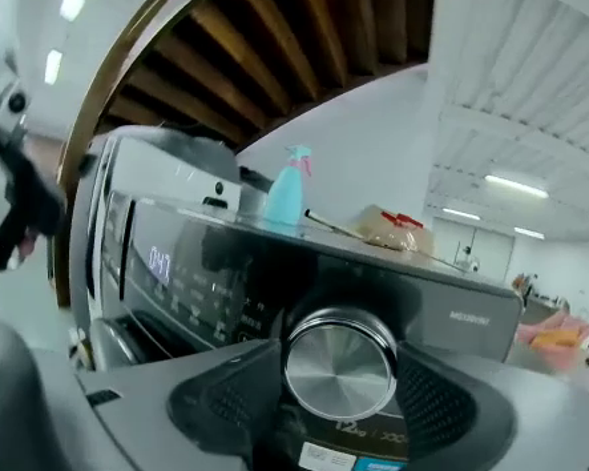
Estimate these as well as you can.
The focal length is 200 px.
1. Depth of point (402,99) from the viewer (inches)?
55.3 in.
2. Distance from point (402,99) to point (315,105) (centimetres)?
78.1 cm.
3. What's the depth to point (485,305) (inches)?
3.0 in.
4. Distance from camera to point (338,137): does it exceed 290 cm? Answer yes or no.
No.
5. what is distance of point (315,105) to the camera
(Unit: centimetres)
165.6 cm.
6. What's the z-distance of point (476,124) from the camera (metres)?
1.561 m.
